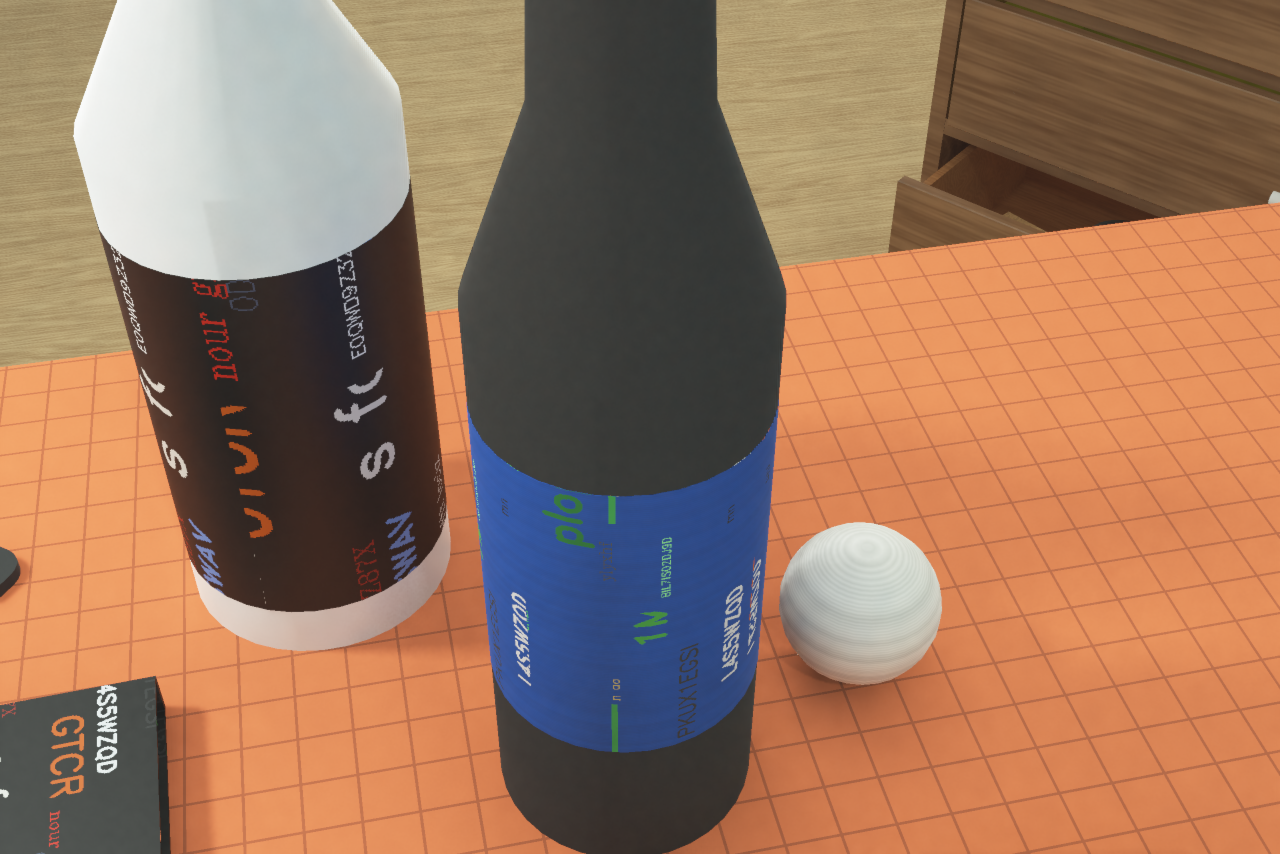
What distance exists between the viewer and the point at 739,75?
214.2 cm

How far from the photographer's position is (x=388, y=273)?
0.343 metres

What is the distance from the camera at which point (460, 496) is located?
0.442 metres

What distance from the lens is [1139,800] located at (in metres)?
0.366

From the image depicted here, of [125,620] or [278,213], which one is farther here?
[125,620]

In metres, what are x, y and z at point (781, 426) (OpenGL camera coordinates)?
(0.042, 0.000, -0.464)

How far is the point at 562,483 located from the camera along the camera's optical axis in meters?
0.278

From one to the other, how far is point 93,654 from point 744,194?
22.8 centimetres

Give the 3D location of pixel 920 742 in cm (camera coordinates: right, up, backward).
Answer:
(6.8, -7.7, -37.9)

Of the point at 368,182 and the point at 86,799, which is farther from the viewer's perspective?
the point at 86,799

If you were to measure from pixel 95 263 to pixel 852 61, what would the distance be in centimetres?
104.6

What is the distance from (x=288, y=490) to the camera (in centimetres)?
36.2

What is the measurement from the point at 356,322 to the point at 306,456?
36 mm

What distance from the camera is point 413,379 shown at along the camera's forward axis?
36.8cm

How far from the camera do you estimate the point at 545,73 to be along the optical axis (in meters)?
0.244

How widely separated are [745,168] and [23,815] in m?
1.692

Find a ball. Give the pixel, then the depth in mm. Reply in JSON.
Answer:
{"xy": [860, 603], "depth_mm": 366}
